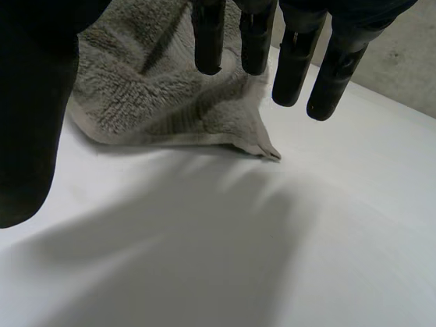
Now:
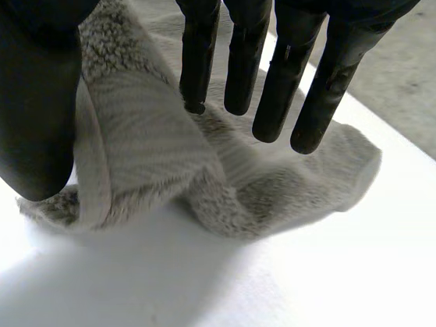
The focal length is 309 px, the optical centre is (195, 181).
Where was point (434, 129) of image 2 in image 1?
[425, 89]
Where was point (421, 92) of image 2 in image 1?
[404, 60]
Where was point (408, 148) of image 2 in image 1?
[405, 112]
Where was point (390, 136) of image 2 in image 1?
[386, 105]
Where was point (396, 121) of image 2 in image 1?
[388, 90]
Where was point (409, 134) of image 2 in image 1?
[403, 100]
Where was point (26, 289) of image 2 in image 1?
[116, 282]
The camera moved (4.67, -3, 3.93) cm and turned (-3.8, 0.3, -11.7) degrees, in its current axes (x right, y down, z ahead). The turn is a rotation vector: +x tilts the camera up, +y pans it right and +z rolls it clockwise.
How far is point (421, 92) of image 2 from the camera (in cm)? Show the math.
Same point in image 1: (404, 60)
Lens distortion: small
With the camera's turn undone = (404, 60) rotated by (3.8, -0.3, 11.7) degrees = (429, 83)
Disparity in y = 83 − 92 = -9 px, too small to triangulate
Depth by eye ≈ 56.1 cm
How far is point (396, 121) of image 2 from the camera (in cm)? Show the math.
Same point in image 1: (388, 90)
Lens distortion: small
With the camera's turn undone = (388, 90) rotated by (3.8, -0.3, 11.7) degrees = (406, 110)
Disparity in y = 110 − 121 = -11 px
Pixels from centre = 110 − 181 = -71 px
Depth = (focal length × move down − pixels from centre × move ahead) ÷ disparity = (309 × (-3) − (-71) × 3.93) ÷ (-11) = (-927 − (-279.03)) ÷ (-11) = -647.97 ÷ (-11) = 58.9 cm
